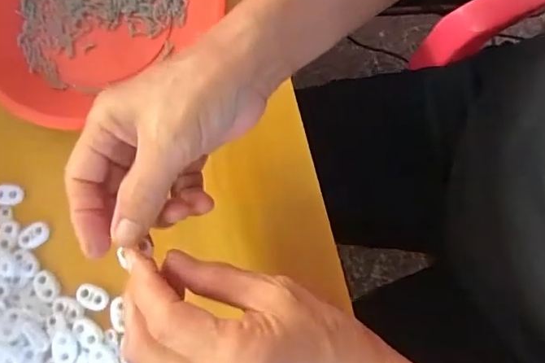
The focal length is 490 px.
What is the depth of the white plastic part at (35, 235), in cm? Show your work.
Endpoints: (18, 236), (49, 236)
Physical size: about 2.2 cm
Apparent size = 49 - 18 = 31 px
Distance = focal length * physical size / apparent size = 490 * 2.2 / 31 = 34.8 cm
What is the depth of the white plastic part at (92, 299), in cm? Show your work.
Endpoints: (75, 297), (109, 297)
Physical size: about 2.3 cm
Apparent size = 109 - 75 = 34 px
Distance = focal length * physical size / apparent size = 490 * 2.3 / 34 = 33.1 cm
